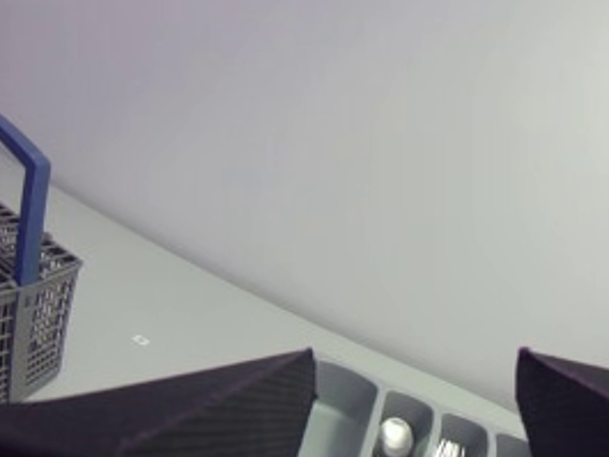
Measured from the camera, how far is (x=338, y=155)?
756mm

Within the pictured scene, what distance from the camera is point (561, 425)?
80mm

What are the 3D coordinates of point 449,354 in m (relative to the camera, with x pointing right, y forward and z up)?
(0.217, 0.762, -0.195)

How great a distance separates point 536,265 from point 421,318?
190mm

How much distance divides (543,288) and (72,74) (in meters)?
0.868

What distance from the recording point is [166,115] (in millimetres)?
813

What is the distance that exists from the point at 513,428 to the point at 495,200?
0.331 meters

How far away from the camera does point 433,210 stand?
2.413ft

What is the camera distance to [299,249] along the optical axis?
79.3 centimetres

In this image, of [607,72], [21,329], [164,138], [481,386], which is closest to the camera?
[21,329]

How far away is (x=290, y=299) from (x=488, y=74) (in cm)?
44.9

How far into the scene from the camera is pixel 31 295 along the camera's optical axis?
0.357m

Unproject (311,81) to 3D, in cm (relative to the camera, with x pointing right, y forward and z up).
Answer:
(0.5, 75.0, 21.5)

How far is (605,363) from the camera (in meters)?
0.704

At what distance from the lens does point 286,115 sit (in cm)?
76.7

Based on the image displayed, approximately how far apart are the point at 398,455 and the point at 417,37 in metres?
0.555

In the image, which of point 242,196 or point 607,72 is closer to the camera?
point 607,72

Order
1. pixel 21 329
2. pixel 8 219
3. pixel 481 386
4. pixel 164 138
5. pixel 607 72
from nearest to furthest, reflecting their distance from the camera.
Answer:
pixel 21 329 → pixel 8 219 → pixel 607 72 → pixel 481 386 → pixel 164 138

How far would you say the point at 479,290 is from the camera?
0.737 meters

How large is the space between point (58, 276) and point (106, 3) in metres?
0.622

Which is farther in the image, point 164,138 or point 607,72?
point 164,138

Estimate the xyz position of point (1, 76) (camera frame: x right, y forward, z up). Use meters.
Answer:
(-0.627, 0.893, 0.291)

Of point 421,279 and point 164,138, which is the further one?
point 164,138
